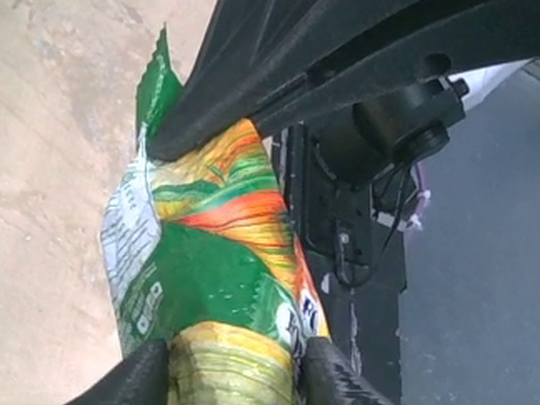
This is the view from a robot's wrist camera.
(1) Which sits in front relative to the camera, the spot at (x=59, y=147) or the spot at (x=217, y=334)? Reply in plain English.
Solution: The spot at (x=59, y=147) and the spot at (x=217, y=334) differ in depth, and the closer of them is the spot at (x=217, y=334).
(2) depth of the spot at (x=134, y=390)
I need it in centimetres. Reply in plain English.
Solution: From the lens, the spot at (x=134, y=390) is about 10.7cm away.
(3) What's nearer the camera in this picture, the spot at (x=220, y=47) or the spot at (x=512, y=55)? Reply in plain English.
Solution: For the spot at (x=220, y=47) versus the spot at (x=512, y=55), closer to the camera is the spot at (x=512, y=55).
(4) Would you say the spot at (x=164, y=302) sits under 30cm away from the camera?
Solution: Yes.
